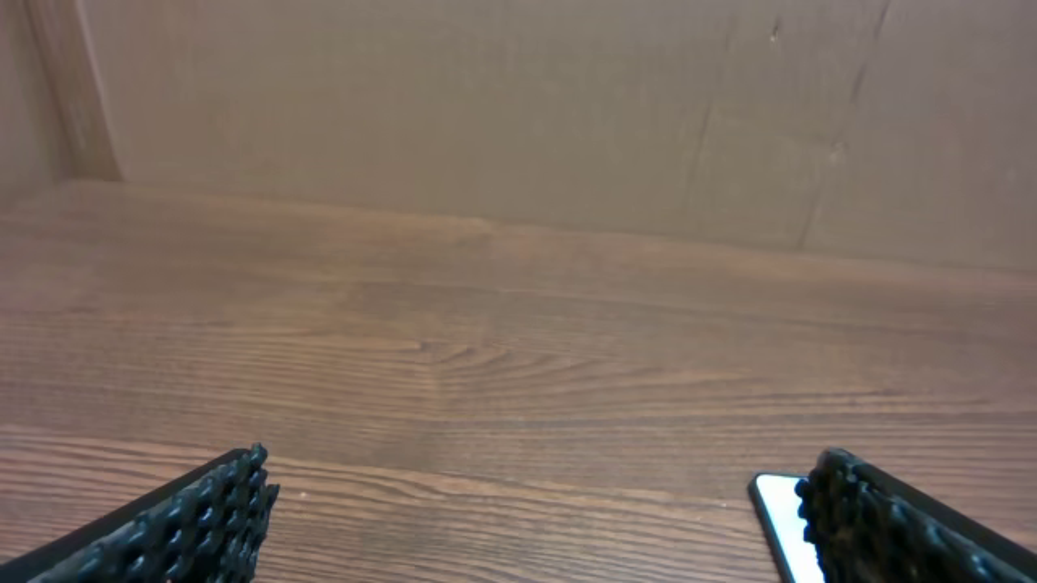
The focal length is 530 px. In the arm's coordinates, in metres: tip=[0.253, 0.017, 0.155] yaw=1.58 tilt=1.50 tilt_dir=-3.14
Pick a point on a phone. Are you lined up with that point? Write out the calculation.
Phone: pixel (772, 486)
Where the gripper would land if it went straight down: below the image
Gap right in the image ≈ 0.165 m
Gap up in the image ≈ 0.143 m
Image right, in the arm's axes = (cos(yaw), sin(yaw)) = (cos(1.58), sin(1.58)) = (-0.009, 1.000)
Image up, in the arm's axes = (-sin(yaw), cos(yaw)) = (-1.000, -0.009)
Move = gap right * image right + gap up * image up = 0.165 * (-0.009, 1.000) + 0.143 * (-1.000, -0.009) = (-0.144, 0.164) m
Goal = tip + move = (0.253, 0.017) + (-0.144, 0.164) = (0.109, 0.181) m
Length of the move = sqrt((-0.144)^2 + 0.164^2) = 0.218 m
Lined up (within 0.02 m)? 0.218 >= 0.02, so no
